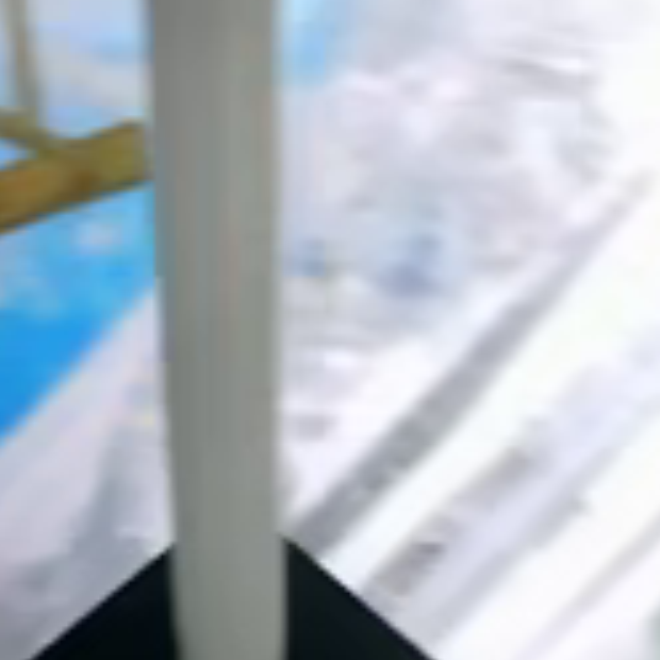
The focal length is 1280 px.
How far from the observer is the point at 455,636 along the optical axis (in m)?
0.402

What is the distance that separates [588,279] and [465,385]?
0.049 m

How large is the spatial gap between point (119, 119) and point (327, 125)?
0.073 meters

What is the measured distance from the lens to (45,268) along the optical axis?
43.9 centimetres

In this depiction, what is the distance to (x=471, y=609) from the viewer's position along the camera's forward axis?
40.2cm

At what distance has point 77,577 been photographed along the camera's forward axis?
1.415 ft

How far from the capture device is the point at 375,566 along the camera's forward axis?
40.9cm

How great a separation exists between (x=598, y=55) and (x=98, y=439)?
20.2 cm

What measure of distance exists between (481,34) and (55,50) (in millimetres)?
146

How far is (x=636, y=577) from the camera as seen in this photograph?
392 millimetres

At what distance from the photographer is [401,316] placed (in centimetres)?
41.0

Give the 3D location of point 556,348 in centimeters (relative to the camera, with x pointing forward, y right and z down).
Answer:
(40.0, 6.9, 0.6)

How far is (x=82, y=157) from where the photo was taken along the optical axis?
1.401 feet

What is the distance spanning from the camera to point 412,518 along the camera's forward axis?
16.05 inches

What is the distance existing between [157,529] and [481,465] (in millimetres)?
110

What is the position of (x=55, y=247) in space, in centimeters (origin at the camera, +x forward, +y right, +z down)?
(43.8, -9.5, -2.9)

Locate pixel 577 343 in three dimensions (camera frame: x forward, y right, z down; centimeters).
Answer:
(39.9, 7.5, 0.4)

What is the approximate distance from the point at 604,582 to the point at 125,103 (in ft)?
0.722
